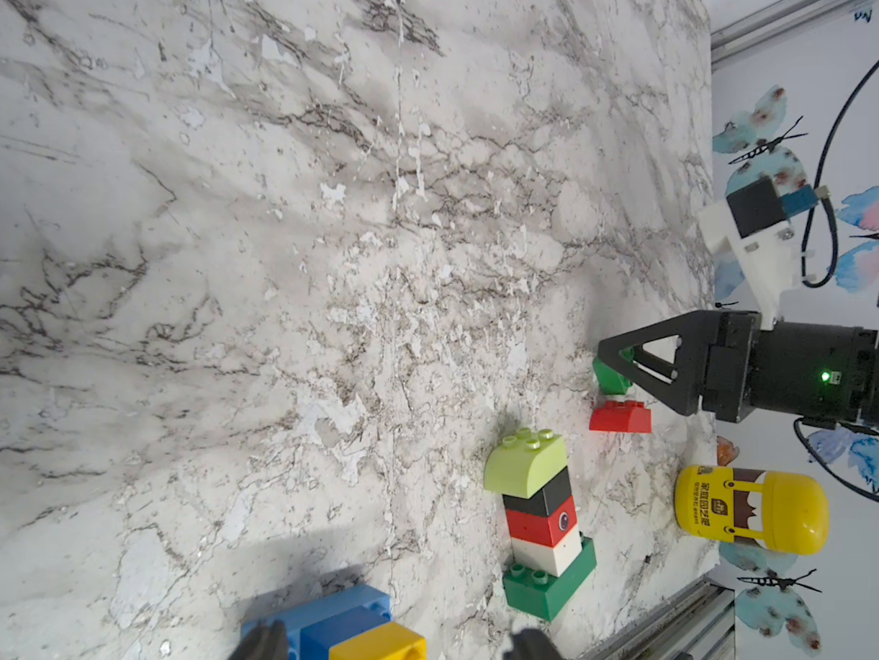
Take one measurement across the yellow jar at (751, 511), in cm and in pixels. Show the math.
Actual span ≈ 6.3 cm
Edges: (748, 537), (758, 470)
Span in the image = √((758 - 748)² + (537 - 470)²) = 68 px
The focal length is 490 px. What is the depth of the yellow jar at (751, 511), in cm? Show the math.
Depth = focal length × actual span / span in the image = 490 × 6.3 / 68 = 45.4 cm
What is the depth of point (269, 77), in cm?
21.2
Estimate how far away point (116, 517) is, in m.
0.17
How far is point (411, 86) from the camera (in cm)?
27.1
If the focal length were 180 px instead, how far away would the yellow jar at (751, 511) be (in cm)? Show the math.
Depth = focal length × actual span / span in the image = 180 × 6.3 / 68 = 16.7 cm
